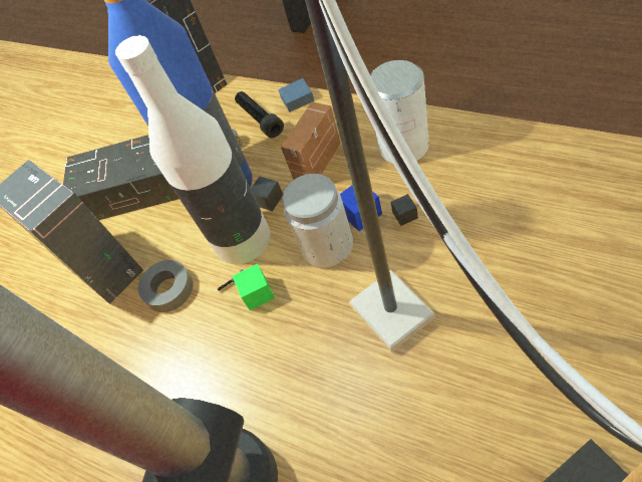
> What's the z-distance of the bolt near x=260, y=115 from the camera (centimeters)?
82.9 centimeters
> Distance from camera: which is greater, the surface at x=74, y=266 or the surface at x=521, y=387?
the surface at x=74, y=266
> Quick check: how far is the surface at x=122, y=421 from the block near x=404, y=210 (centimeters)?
41.8 centimeters
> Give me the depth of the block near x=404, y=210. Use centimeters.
68.7 centimeters
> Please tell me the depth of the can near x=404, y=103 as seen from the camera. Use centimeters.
66.5 centimeters
